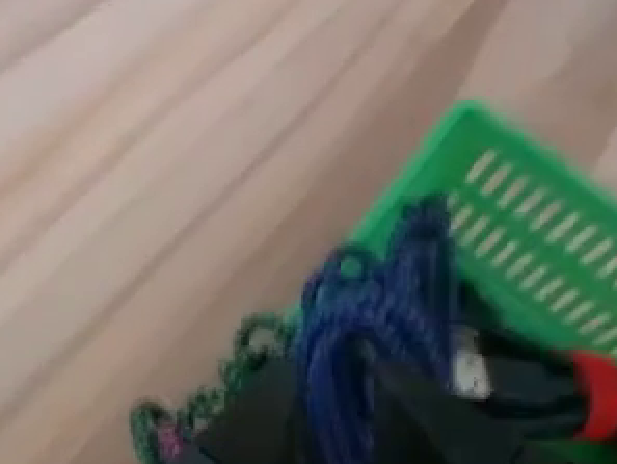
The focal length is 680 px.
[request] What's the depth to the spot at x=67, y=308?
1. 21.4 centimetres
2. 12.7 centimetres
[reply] 1.
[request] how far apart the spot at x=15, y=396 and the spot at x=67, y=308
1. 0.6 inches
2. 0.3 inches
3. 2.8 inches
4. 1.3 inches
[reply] 4.
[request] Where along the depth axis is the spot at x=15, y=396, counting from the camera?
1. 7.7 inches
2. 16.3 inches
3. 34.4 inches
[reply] 1.
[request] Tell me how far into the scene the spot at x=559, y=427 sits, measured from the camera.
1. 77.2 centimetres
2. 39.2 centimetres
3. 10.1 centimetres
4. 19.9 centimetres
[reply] 4.
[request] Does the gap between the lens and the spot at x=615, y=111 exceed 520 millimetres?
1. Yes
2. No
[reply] 2.
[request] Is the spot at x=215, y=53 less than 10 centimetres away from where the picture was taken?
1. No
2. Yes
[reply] 1.
